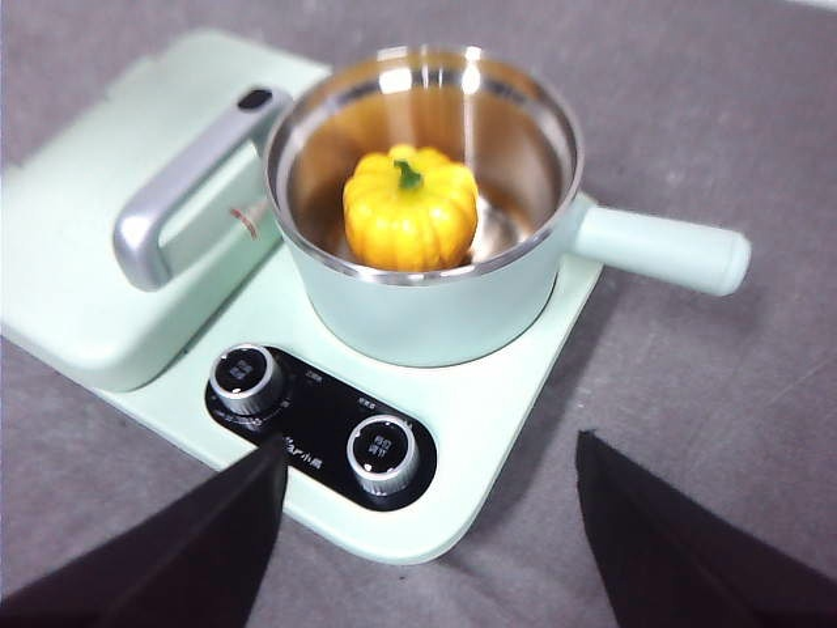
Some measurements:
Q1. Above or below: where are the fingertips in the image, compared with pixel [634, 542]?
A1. In the image, the fingertips are above pixel [634, 542].

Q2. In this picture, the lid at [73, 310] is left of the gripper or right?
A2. Left for the lid at [73, 310].

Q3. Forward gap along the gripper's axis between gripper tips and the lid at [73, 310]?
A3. 18.9 centimeters in the pointing direction.

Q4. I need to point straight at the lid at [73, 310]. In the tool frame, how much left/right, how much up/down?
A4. It's 18.8 centimeters left and 4.1 centimeters down in the gripper's frame.

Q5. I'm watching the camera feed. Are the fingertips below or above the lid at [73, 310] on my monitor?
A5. The fingertips appear below the lid at [73, 310] in the image.

